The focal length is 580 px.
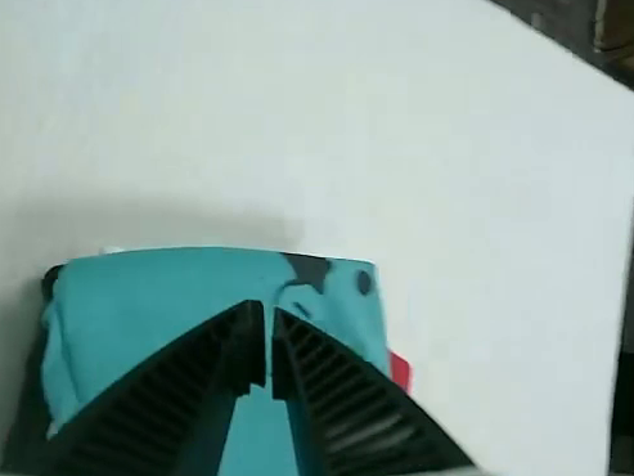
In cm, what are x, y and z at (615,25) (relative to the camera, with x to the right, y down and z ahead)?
(75.7, -54.1, 150.4)

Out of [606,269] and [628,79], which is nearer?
[606,269]

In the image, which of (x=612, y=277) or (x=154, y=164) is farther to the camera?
(x=612, y=277)

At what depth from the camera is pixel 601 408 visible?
390mm

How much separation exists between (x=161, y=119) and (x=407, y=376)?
0.169 meters

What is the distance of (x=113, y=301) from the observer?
0.200 meters

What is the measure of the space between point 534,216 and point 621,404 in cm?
111.7

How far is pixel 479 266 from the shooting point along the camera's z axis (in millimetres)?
350

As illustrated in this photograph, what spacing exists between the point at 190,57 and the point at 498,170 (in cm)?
19.8

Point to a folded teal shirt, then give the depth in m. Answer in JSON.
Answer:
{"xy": [156, 302], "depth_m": 0.206}

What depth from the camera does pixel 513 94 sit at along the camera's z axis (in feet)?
1.223

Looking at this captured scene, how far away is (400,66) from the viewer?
0.333m

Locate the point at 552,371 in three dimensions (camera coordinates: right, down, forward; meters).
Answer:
(0.148, 0.084, 0.372)

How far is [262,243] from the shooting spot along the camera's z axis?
286 millimetres

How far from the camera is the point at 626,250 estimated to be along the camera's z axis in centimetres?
41.3

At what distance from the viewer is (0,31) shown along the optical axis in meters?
0.237

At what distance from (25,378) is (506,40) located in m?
0.330

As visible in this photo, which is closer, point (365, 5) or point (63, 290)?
point (63, 290)
